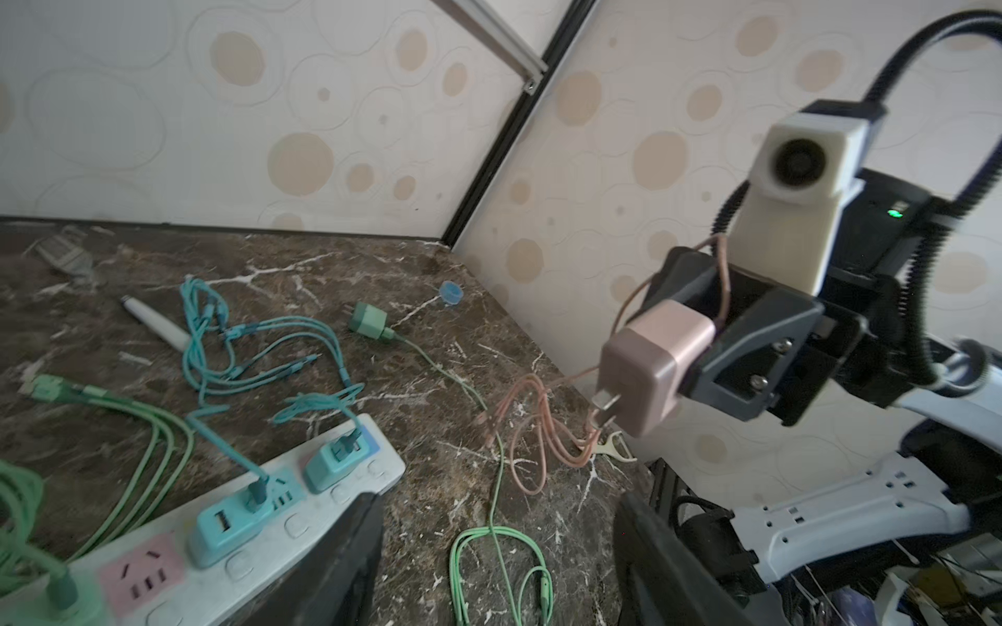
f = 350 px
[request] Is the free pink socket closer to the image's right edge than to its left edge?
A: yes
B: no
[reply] B
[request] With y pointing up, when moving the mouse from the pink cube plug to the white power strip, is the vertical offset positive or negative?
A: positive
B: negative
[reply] B
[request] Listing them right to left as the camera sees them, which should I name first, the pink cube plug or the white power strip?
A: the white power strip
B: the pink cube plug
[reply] B
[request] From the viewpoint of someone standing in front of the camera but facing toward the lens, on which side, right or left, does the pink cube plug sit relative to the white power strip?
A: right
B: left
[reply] B
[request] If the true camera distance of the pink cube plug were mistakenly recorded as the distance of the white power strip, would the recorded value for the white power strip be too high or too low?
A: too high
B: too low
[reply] B
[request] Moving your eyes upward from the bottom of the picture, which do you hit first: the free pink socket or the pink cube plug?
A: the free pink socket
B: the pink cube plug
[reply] A
